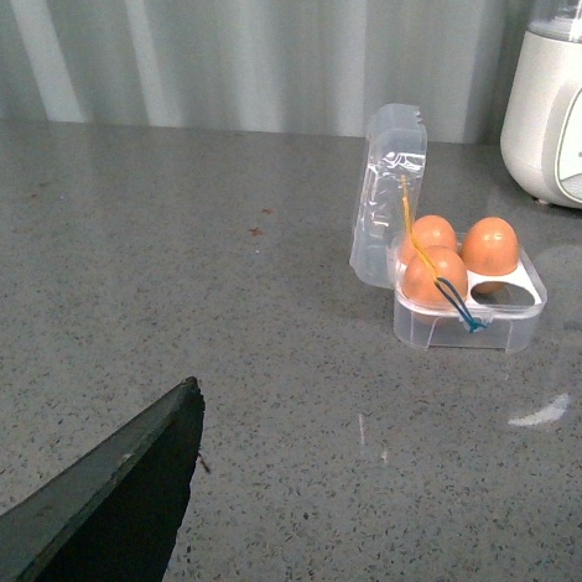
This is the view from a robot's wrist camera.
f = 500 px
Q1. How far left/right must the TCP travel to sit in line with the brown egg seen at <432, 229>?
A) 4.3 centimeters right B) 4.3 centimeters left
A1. A

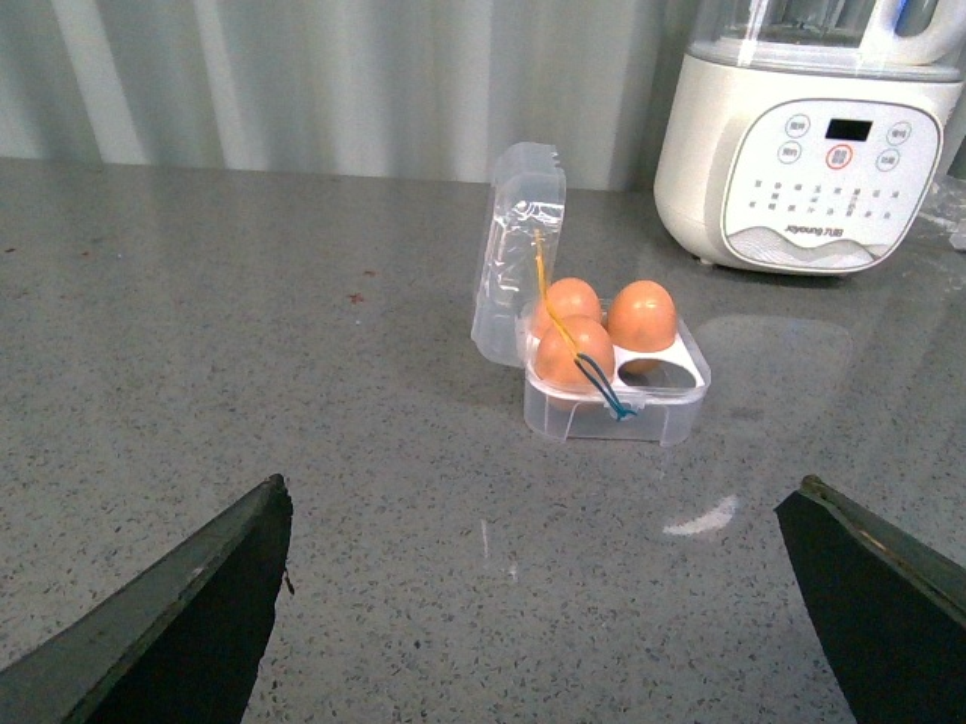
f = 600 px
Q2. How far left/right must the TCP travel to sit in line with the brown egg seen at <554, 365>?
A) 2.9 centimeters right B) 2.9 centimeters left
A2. A

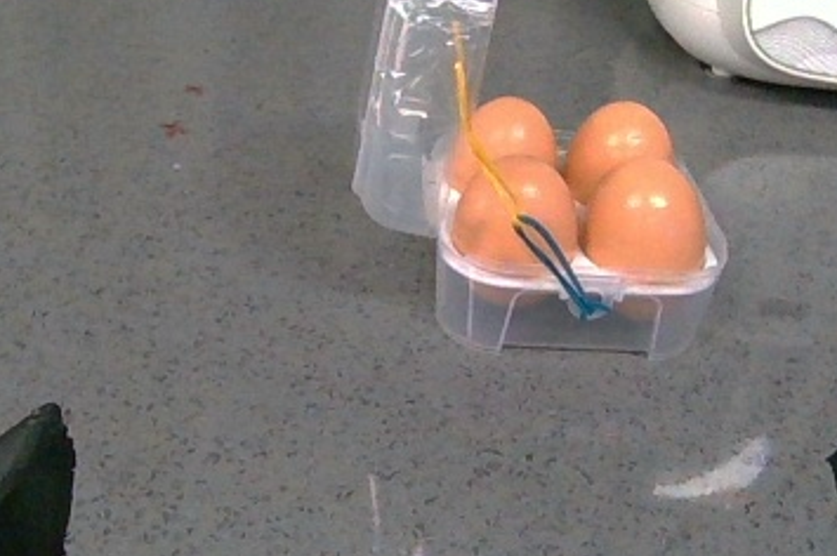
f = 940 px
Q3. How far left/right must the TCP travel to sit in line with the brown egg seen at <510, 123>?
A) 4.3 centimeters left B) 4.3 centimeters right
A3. B

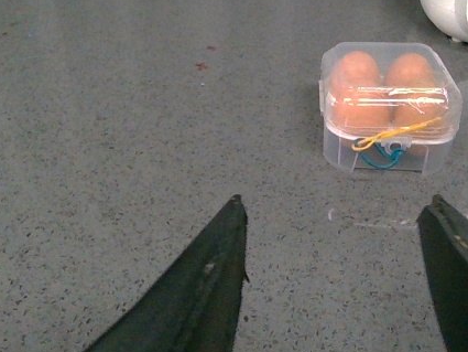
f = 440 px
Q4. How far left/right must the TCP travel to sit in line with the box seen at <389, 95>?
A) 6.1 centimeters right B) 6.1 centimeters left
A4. A

